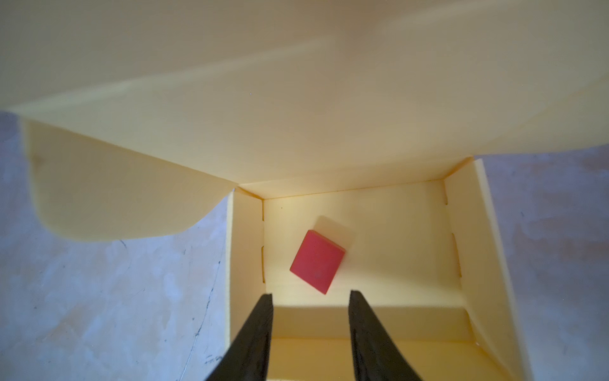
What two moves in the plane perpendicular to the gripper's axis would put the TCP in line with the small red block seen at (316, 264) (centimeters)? Right by 0.6 cm, down by 2.5 cm.
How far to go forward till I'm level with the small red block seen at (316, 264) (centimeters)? Approx. 5.0 cm.
